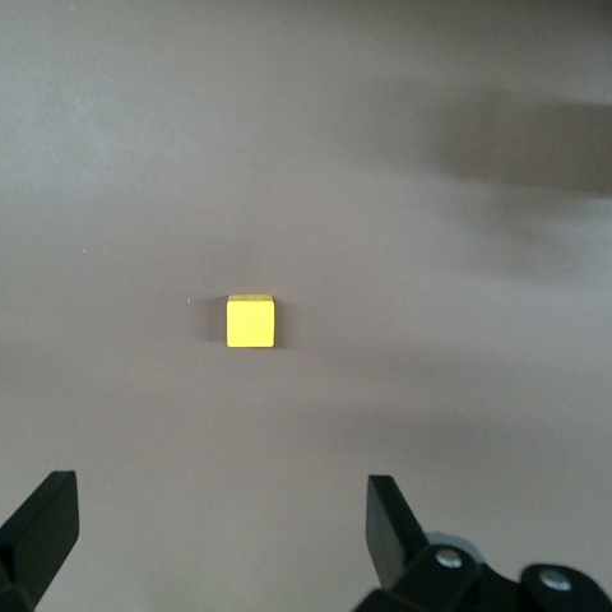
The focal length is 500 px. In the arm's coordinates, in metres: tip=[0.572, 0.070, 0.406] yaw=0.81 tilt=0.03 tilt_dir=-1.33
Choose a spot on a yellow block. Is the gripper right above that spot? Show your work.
Yellow block: pixel (251, 313)
Spot straight below the gripper: (251, 316)
Gap right in the image ≈ 0.000 m
Gap up in the image ≈ 0.004 m
Image right, in the arm's axes = (cos(yaw), sin(yaw)) = (cos(0.81), sin(0.81)) = (0.689, 0.724)
Image up, in the arm's axes = (-sin(yaw), cos(yaw)) = (-0.724, 0.689)
Move = gap right × image right + gap up × image up = 0.000 × (0.689, 0.724) + 0.004 × (-0.724, 0.689) = (-0.003, 0.003) m
Goal = tip + move = (0.572, 0.070) + (-0.003, 0.003) = (0.569, 0.073) m
Distance to move = √((-0.003)² + 0.003²) = 0.004 m
Lined up (within 0.02 m)? 0.004 < 0.02, so yes
